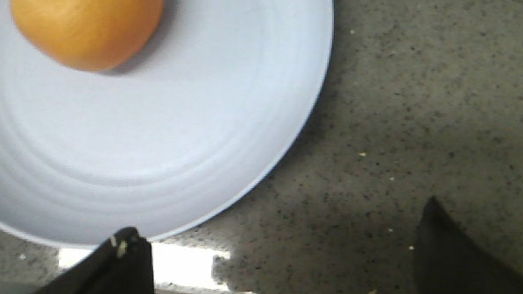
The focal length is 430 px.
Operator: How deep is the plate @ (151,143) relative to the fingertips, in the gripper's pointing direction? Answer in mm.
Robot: Approximately 129 mm.
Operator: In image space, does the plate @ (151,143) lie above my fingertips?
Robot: Yep.
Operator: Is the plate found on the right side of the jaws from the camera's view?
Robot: Nope.
